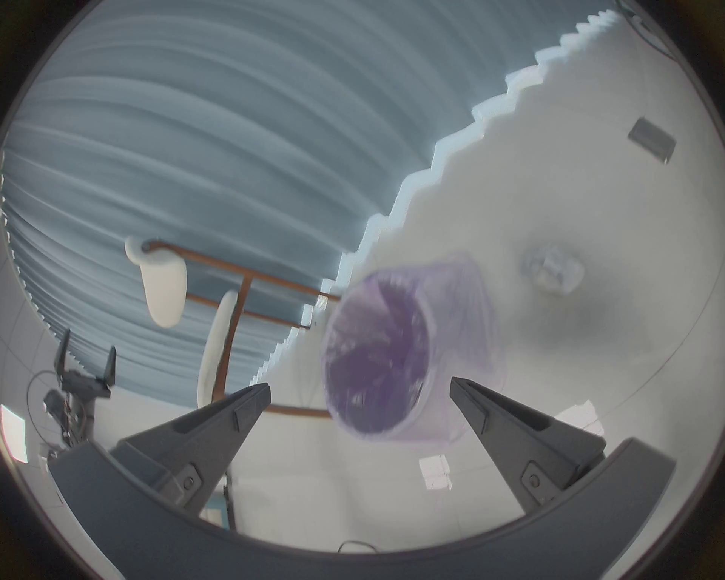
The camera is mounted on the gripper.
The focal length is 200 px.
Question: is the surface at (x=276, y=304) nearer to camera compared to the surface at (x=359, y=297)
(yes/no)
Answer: no

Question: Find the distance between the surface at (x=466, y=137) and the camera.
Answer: approx. 49.1 cm

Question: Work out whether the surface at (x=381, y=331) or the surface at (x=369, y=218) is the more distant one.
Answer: the surface at (x=369, y=218)

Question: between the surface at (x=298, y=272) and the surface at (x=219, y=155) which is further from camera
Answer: the surface at (x=298, y=272)

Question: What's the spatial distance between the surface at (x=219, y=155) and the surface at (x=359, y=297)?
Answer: approx. 61.6 cm

